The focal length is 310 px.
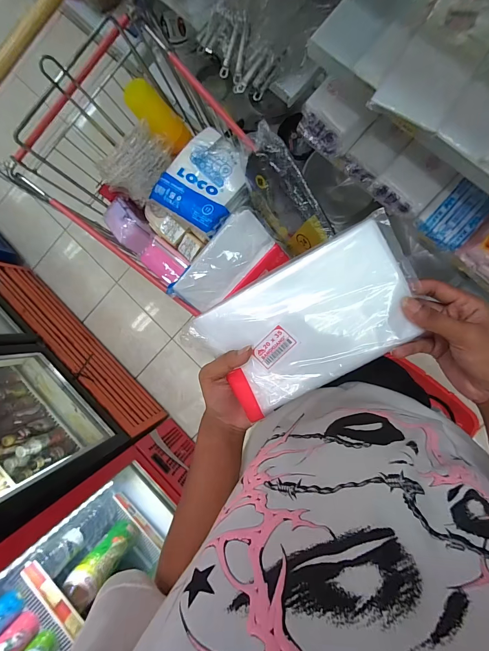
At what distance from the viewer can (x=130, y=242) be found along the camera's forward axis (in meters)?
0.747

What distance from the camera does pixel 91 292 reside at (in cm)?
157.9

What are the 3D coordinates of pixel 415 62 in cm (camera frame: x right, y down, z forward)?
(30.6, -47.0, 55.2)

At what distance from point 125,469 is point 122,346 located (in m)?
0.597

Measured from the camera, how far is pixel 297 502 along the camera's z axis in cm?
26.5

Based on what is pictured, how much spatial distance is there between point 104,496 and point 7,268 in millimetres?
1092

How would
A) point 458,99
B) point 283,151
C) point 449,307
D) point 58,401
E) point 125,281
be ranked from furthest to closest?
1. point 125,281
2. point 58,401
3. point 458,99
4. point 283,151
5. point 449,307

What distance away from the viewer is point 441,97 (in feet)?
1.800

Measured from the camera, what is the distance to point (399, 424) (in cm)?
35.4

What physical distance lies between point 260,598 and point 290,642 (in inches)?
1.09

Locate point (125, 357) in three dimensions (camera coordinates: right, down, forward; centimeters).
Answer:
(-56.4, 15.4, 146.7)

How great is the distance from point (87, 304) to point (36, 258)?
0.329 meters

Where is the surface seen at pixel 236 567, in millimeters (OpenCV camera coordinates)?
(-6, 173, 220)

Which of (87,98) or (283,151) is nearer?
(283,151)

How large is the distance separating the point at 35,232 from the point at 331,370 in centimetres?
170.8

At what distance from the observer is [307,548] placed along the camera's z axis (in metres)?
0.216

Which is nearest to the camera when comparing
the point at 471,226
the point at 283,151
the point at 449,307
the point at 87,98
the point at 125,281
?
the point at 449,307

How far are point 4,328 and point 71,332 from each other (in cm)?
24.0

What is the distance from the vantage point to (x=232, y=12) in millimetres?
735

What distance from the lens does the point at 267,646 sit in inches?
6.55

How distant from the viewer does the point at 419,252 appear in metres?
1.117

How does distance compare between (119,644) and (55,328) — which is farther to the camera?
(55,328)

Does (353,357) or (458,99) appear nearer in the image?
(353,357)
